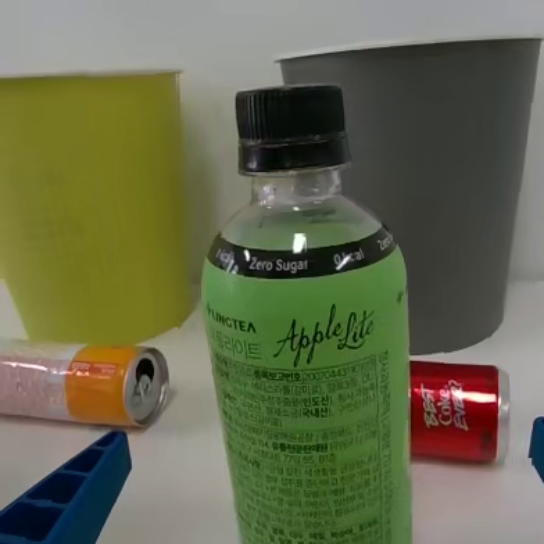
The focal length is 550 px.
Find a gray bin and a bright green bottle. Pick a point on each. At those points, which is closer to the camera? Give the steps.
Gray bin: pixel (436, 185), depth: about 37.9 cm
Bright green bottle: pixel (308, 418), depth: about 14.9 cm
Compare the depths: 14.9 < 37.9
Answer: bright green bottle
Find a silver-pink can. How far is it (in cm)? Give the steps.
Pixel: (81, 383)
Edge pixels: (81, 424), (85, 346)
Apparent size = sqrt((85 - 81)^2 + (424 - 346)^2) = 78 px
Physical size: about 5.1 cm
Depth = focal length * physical size / apparent size = 550 * 5.1 / 78 = 36.0 cm
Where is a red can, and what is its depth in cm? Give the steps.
Pixel: (457, 412)
Edge pixels: (459, 364), (459, 462)
Apparent size = 462 - 364 = 98 px
Physical size: about 5.4 cm
Depth = focal length * physical size / apparent size = 550 * 5.4 / 98 = 30.3 cm
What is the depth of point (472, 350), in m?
0.436
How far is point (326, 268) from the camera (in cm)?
13.9
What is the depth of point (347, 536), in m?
0.166
